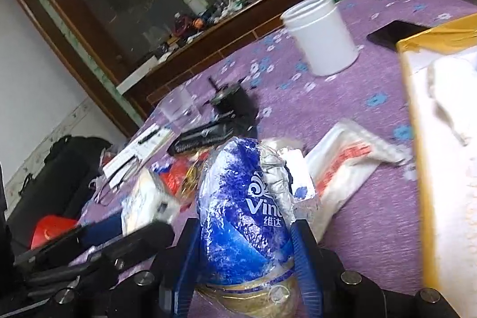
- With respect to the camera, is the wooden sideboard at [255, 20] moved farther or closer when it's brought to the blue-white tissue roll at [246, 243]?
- Closer.
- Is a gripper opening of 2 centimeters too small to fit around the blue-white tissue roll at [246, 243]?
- Yes.
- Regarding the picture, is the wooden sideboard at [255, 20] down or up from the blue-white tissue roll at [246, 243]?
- Up.
